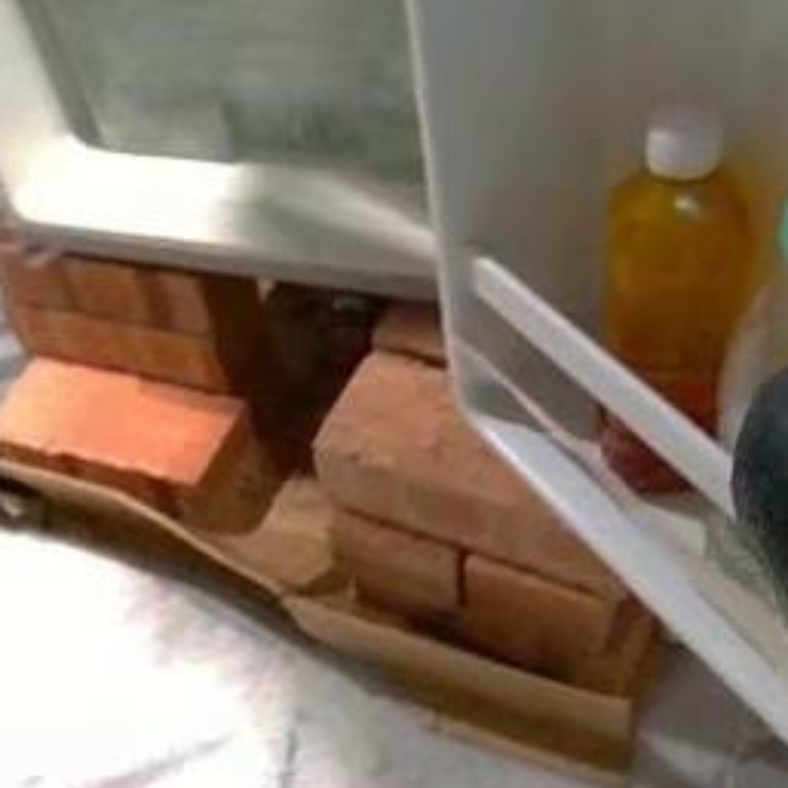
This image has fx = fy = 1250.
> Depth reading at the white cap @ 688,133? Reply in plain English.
By my estimate, the white cap @ 688,133 is 47.9 cm from the camera.
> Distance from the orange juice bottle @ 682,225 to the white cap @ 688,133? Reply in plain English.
The segment joining the white cap @ 688,133 and the orange juice bottle @ 682,225 has a length of 3.9 cm.
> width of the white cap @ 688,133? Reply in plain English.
The true width of the white cap @ 688,133 is 2.8 cm.
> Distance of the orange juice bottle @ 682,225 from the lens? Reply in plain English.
The orange juice bottle @ 682,225 lies at roughly 49.8 cm from the camera.
